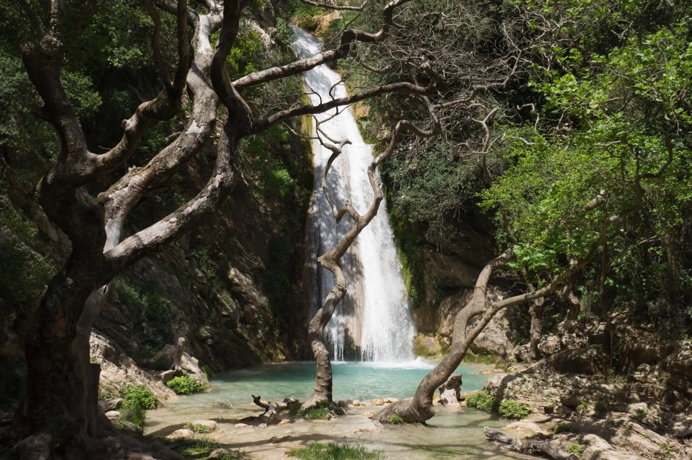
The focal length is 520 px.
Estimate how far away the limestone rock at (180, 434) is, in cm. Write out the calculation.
Opposite edges: (166, 435), (194, 433)
Physical size ≈ 38.5 cm
Size in pixels = √((194 − 166)² + (435 − 433)²) = 28 px
Distance = focal length × physical size ÷ size in pixels = 520 × 38.5 ÷ 28 = 715.0 cm
